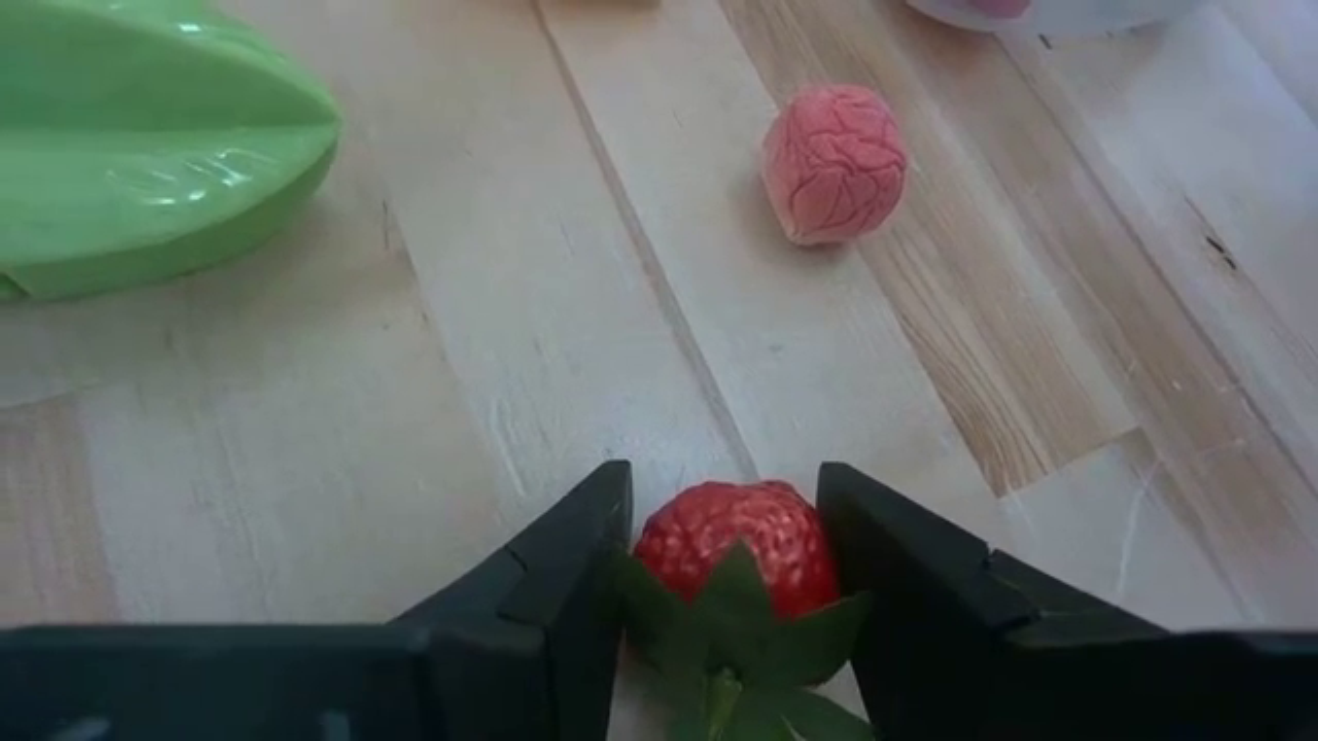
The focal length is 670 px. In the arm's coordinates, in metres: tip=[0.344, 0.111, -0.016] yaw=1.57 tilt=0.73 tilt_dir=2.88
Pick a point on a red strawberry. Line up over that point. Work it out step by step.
Red strawberry: at (730, 534)
Where the gripper would land: (727, 488)
Error right in the image ≈ -0.006 m
Error up in the image ≈ -0.010 m
Image right, in the arm's axes = (cos(yaw), sin(yaw)) = (cos(1.57), sin(1.57)) = (0.001, 1.000)
Image up, in the arm's axes = (-sin(yaw), cos(yaw)) = (-1.000, 0.001)
Move = error right · image right + error up · image up = -0.006 · (0.001, 1.000) + (-0.010) · (-1.000, 0.001) = (0.010, -0.006) m
New position = tip + move = (0.344, 0.111) + (0.010, -0.006) = (0.354, 0.105) m
Length of the move = √(0.010² + (-0.006)²) = 0.012 m
Lined up before moving (within 0.02 m)? 0.012 < 0.02, so yes
